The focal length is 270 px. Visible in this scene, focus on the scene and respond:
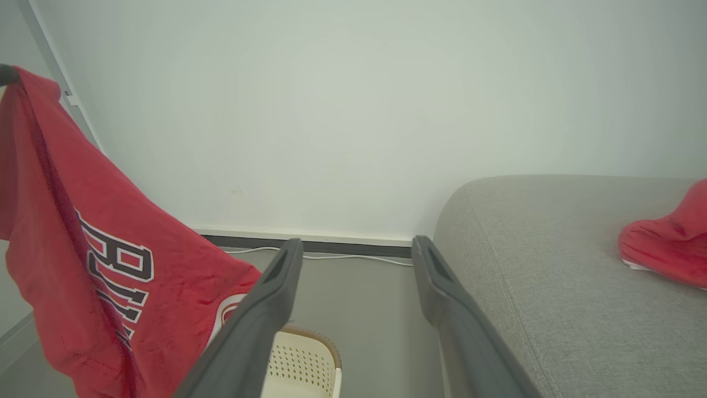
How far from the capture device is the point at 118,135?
75.8 cm

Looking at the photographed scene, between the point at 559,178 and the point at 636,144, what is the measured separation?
304 mm

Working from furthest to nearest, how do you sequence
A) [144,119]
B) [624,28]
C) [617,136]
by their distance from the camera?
[144,119] → [617,136] → [624,28]

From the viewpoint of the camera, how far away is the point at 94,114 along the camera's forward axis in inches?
28.62

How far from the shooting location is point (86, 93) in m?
0.695

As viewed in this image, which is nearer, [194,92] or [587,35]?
[587,35]

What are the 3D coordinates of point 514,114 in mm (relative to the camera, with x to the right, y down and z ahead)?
(358, -229, 589)

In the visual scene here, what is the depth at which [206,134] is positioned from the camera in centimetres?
72.2

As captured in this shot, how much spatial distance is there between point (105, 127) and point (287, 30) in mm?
603

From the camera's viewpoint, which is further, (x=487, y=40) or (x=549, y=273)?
(x=487, y=40)

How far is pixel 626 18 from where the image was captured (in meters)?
0.461

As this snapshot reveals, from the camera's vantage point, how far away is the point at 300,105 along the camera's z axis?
0.648 m

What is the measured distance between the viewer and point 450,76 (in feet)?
1.865

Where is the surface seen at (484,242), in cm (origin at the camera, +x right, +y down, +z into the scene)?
(18.3, 3.3, 37.4)

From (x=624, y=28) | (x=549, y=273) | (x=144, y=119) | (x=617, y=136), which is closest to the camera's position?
(x=549, y=273)

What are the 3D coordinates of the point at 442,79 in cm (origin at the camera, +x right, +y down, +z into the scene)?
(19.3, -29.5, 57.4)

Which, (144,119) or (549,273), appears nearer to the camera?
(549,273)

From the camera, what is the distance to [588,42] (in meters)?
0.495

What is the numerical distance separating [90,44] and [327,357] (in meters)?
0.894

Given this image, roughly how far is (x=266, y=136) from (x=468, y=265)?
0.572 m

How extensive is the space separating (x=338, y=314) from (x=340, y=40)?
622 millimetres

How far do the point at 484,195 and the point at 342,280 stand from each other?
46.2cm

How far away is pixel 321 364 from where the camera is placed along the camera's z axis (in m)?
0.484
